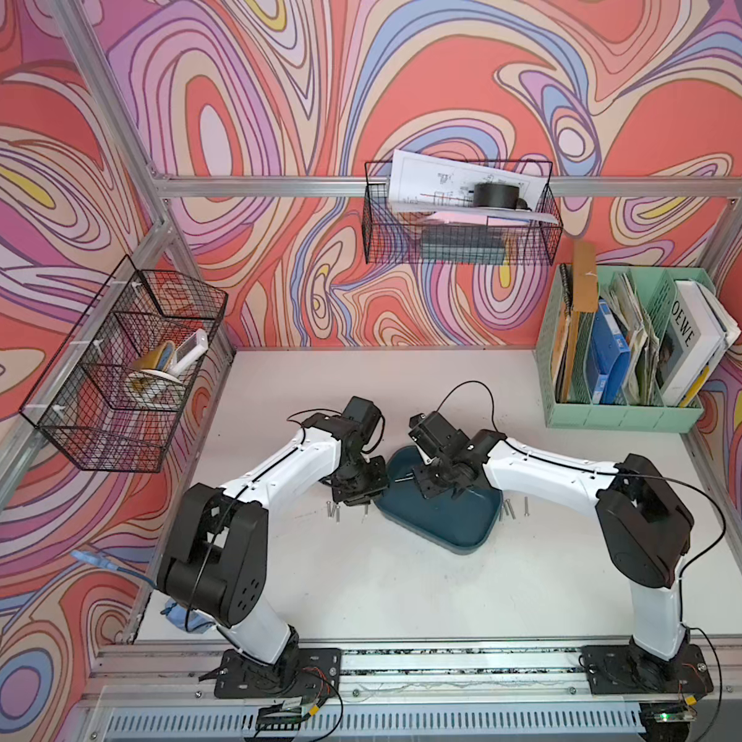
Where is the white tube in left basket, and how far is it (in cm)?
(188, 352), 75.6 cm
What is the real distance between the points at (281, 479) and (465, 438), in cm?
30.7
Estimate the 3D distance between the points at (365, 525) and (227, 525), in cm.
45.3
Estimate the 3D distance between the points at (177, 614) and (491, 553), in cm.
55.3
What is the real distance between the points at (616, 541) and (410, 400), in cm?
81.3
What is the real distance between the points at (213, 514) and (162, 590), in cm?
8.4
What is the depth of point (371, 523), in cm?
92.2
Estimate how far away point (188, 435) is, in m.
1.075
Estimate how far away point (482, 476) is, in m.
0.650
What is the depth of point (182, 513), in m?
0.468
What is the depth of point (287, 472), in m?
0.543
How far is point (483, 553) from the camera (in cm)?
88.1
